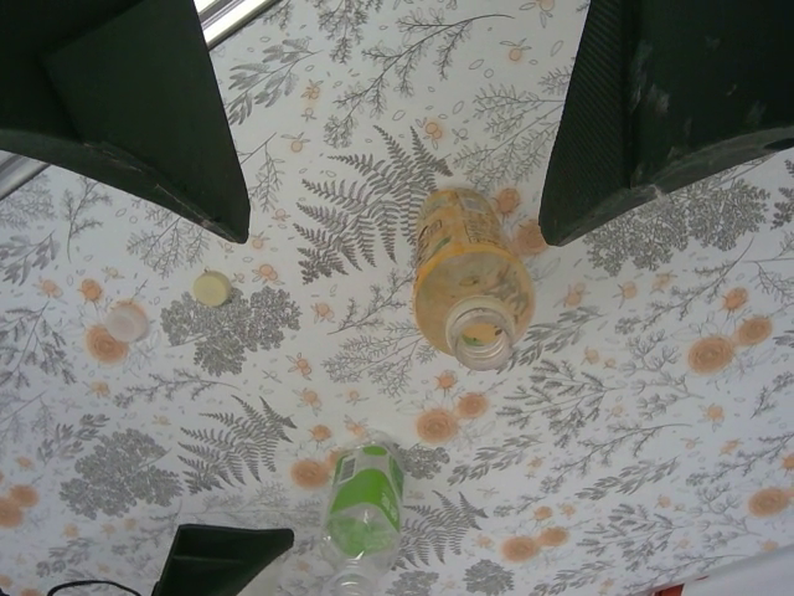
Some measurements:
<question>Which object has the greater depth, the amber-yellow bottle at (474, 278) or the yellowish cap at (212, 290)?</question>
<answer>The yellowish cap.</answer>
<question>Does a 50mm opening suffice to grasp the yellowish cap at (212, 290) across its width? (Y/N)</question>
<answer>Y.</answer>
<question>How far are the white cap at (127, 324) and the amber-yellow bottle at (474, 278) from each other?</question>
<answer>347mm.</answer>
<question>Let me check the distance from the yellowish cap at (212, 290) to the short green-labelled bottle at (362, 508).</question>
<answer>224mm.</answer>
